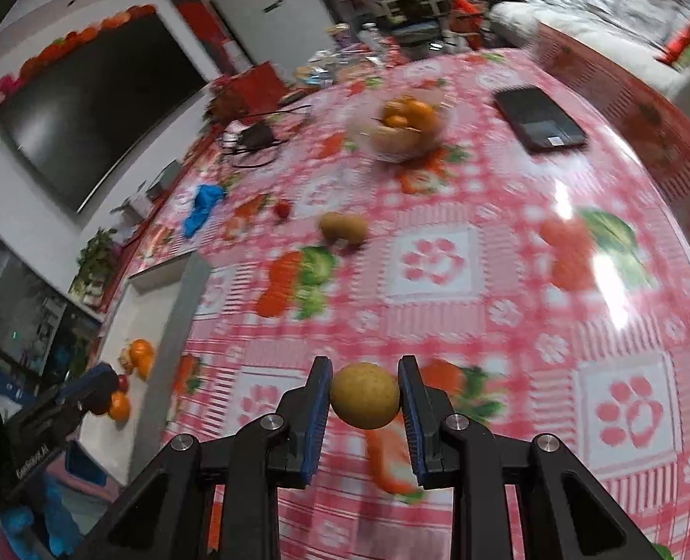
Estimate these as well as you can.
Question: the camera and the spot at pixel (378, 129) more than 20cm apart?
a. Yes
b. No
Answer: a.

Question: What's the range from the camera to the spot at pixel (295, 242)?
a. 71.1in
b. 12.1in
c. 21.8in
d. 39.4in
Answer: b.

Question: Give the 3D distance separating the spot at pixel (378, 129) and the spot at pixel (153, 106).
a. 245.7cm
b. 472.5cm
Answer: a.

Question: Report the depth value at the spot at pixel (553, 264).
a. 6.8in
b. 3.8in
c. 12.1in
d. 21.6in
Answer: a.

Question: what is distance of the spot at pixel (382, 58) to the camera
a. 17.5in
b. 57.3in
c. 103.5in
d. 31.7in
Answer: d.

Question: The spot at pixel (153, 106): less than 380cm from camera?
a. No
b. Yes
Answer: b.

